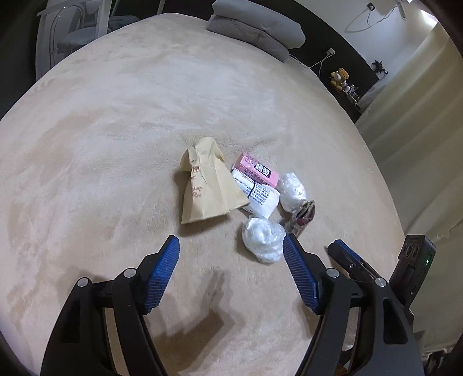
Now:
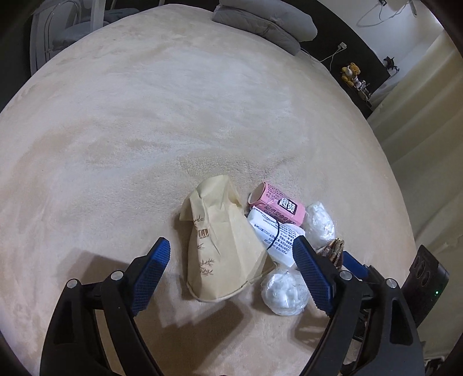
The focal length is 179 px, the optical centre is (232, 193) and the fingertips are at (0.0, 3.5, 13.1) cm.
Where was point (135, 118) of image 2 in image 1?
[145, 107]
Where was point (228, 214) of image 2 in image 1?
[214, 163]
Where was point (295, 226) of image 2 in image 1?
[269, 187]
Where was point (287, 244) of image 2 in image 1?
[262, 196]
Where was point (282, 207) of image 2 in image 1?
[258, 171]
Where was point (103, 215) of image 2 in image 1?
[120, 168]
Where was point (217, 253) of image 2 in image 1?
[205, 183]
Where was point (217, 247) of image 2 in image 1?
[206, 179]
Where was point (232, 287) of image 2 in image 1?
[215, 211]
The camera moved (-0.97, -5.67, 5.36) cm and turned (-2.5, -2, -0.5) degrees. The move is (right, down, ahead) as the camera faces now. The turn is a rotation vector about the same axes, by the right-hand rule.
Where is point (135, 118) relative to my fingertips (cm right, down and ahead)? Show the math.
In image 1: (145, 107)
Lens distortion: too large to triangulate
Depth ≈ 18.5 cm
Right of the camera ≈ -12.1 cm
Down from the camera ≈ -9.3 cm
From the fingertips = (right, down, depth) − fingertips = (-12.1, -9.3, 18.5) − (0.0, 3.5, 13.1) = (-12.1, -12.8, 5.4) cm
Between the fingers? no
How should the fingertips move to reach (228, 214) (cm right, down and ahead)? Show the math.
In image 1: (214, 163)
Lens distortion: small
With the camera's turn undone = (214, 163) rotated by (2.5, 2, 0.5) degrees = (220, 155)
Disparity in y = 155 − 214 = -59 px
Pixels from centre = 155 − 193 = -38 px
Depth = (focal length × move down − pixels from centre × move ahead) / disparity = (179 × (-5.67) − (-38) × 5.36) / (-59) = (-1014.93 − (-203.68)) / (-59) = -811.25 / (-59) = 13.8 cm
Right of the camera = (x − centre x) × depth / focal length = (228 − 232) × 13.8 / 179 = -0.3 cm
Down from the camera = (y − centre y) × depth / focal length = (214 − 193) × 13.8 / 179 = 1.6 cm
From the fingertips = (right, down, depth) − fingertips = (-0.3, 1.6, 13.8) − (0.0, 3.5, 13.1) = (-0.3, -1.9, 0.7) cm
Between the fingers? maybe
